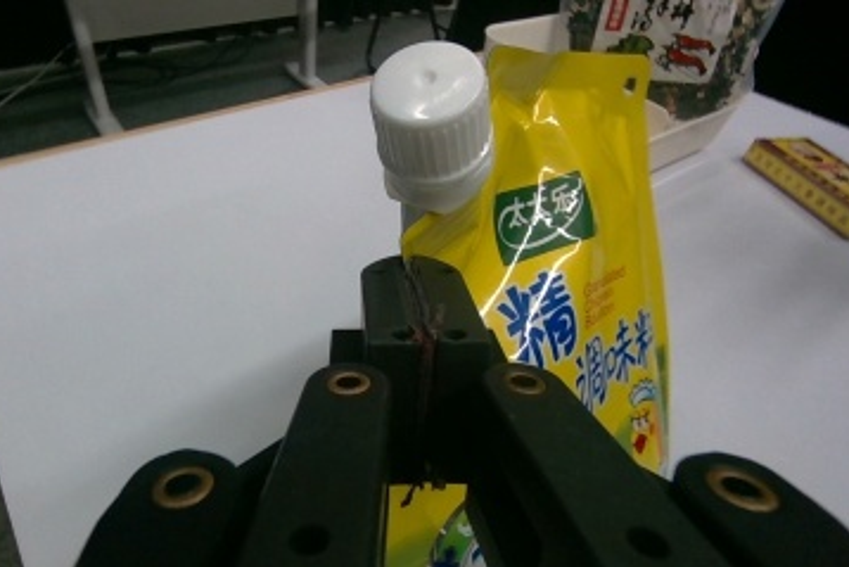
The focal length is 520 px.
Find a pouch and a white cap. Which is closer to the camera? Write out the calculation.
Pouch: pixel (567, 274), depth ≈ 12.9 cm
White cap: pixel (432, 112), depth ≈ 9.4 cm
Comparison: 9.4 < 12.9
Answer: white cap
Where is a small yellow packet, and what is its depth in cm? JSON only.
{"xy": [809, 181], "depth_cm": 42.3}
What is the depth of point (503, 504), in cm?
6.9
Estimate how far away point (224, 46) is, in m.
2.188
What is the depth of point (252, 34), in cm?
225.7
